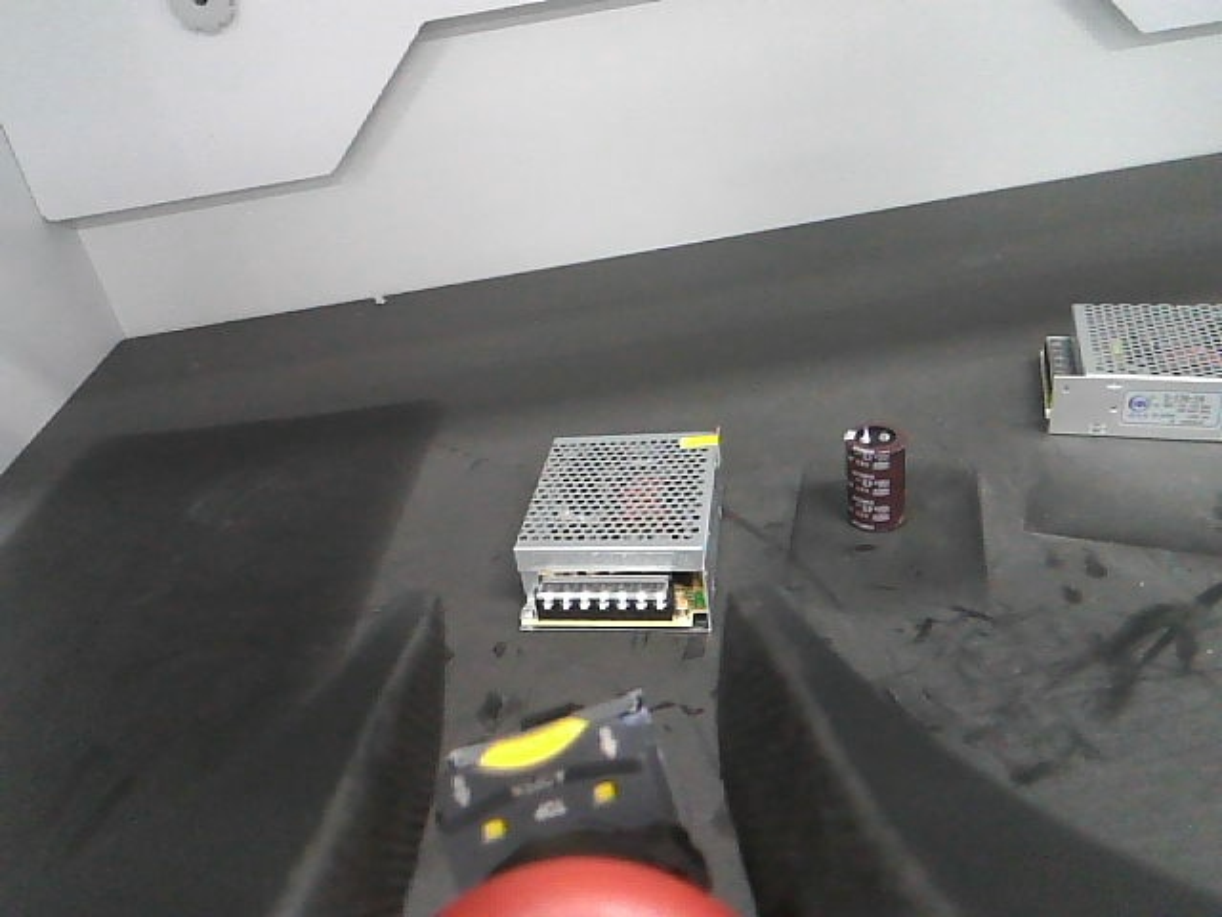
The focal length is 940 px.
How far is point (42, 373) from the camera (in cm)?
79.7
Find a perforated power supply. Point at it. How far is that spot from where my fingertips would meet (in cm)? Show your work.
Where the fingertips would meet: pixel (588, 653), depth ≈ 12.0 cm
Perforated power supply: pixel (617, 539), depth ≈ 46.5 cm
Ahead = object depth − fingertip depth = 46.5 − 12.0 = 34.5 cm
Right of the fingertips ≈ 1.5 cm
Down from the fingertips ≈ 3.0 cm
Total distance = √(ahead² + right² + down²) = √(34.5² + 1.5² + 3.0²) = 34.7 cm
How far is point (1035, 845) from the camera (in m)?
0.067
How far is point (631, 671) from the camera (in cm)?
44.1
